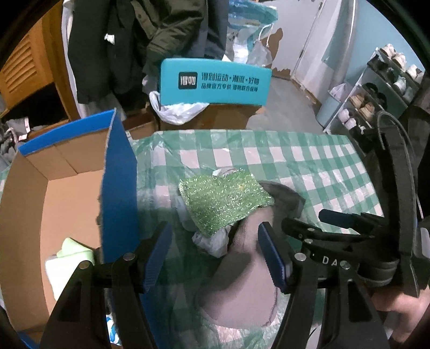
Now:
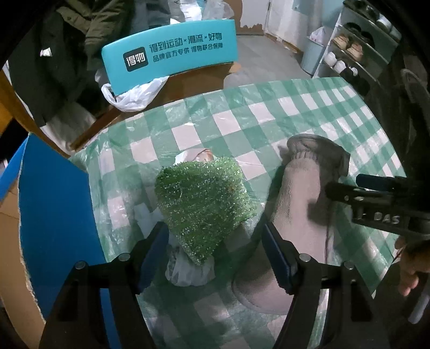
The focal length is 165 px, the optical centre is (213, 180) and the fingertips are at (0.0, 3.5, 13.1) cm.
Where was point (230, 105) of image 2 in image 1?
[257, 144]
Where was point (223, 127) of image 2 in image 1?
[249, 158]
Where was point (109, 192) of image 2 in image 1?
[158, 180]
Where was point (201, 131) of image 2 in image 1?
[233, 157]
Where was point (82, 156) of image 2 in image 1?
[134, 145]
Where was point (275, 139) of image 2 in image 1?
[283, 175]
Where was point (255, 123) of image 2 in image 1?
[271, 161]
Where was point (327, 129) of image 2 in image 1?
[323, 176]
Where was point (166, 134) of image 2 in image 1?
[208, 152]
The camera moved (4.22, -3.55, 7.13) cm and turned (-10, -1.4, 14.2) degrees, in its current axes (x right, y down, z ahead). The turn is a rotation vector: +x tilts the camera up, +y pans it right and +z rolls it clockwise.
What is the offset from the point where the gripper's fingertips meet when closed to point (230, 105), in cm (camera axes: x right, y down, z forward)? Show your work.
In image 1: (257, 144)
Lens distortion: small
Without the rotation = (257, 144) rotated by (10, 1.4, -14.2) degrees = (250, 101)
Shift in x = 250 - 230 = 20 px
Pixels from centre = 250 - 213 = 37 px
Depth = (focal length * move right - pixels from centre * move ahead) / shift = (165 * 4.22 - 37 * 7.13) / 20 = (696.3 - 263.81) / 20 = 432.49 / 20 = 21.6 cm
Right of the camera: about 2.4 cm
Down from the camera: about -10.6 cm
From the fingertips = (right, down, depth) - fingertips = (2.4, -10.6, 21.6) - (0.0, 3.5, 13.1) = (2.4, -14.1, 8.5) cm
Between the fingers? no
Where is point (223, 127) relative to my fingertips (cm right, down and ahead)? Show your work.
In image 1: (249, 158)
Lens distortion: small
Without the rotation = (249, 158) rotated by (10, 1.4, -14.2) degrees = (244, 118)
Shift in x = 244 - 223 = 21 px
Pixels from centre = 244 - 213 = 31 px
Depth = (focal length * move right - pixels from centre * move ahead) / shift = (165 * 4.22 - 31 * 7.13) / 21 = (696.3 - 221.03) / 21 = 475.27 / 21 = 22.6 cm
Right of the camera: about 1.3 cm
Down from the camera: about -7.7 cm
From the fingertips = (right, down, depth) - fingertips = (1.3, -7.7, 22.6) - (0.0, 3.5, 13.1) = (1.3, -11.2, 9.5) cm
Between the fingers? no
